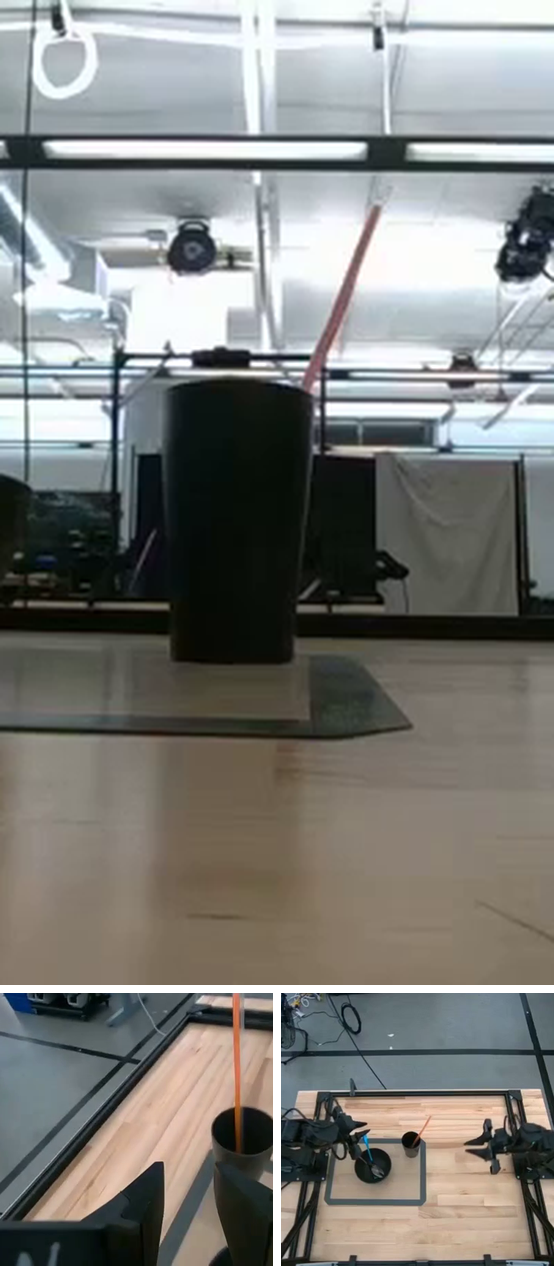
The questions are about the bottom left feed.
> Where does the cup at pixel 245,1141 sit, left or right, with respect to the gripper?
Confirmed: right.
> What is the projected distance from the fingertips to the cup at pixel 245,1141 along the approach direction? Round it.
Approximately 21 cm.
